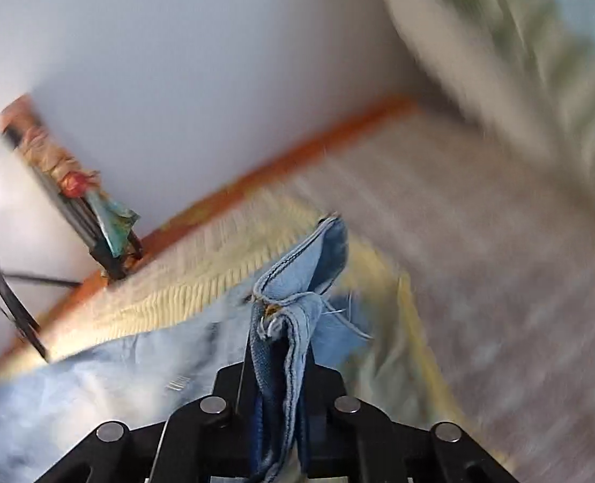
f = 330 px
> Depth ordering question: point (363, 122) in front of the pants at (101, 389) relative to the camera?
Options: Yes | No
No
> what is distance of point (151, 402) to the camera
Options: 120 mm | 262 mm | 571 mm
262 mm
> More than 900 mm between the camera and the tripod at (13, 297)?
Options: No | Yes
No
